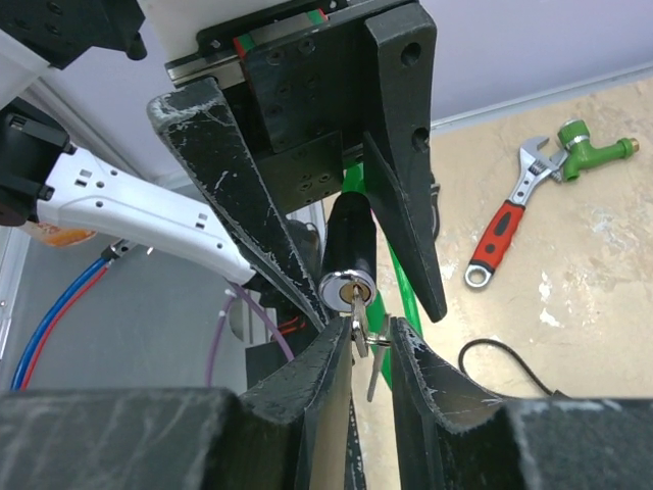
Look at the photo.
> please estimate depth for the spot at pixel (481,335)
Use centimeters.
51 cm
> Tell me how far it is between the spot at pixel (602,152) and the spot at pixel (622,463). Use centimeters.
65 cm
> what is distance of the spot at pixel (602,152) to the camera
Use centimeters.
56 cm
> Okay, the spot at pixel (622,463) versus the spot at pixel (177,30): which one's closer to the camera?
the spot at pixel (622,463)
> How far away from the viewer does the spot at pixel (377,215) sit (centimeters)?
20 cm
